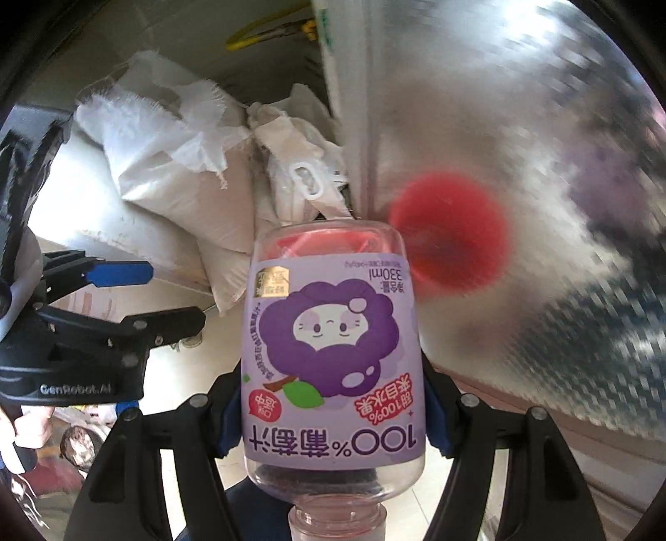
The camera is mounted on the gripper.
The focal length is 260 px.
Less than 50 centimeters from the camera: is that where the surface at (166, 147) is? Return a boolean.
True
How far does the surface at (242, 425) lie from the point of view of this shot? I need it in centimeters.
Around 8.2 centimeters.
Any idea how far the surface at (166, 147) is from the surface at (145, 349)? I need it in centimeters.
Around 26.4 centimeters.
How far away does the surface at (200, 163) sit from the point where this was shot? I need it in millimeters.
Around 253 millimeters.
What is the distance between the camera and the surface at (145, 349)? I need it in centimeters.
Around 9.2 centimeters.
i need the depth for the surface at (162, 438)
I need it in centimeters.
Around 6.2 centimeters.
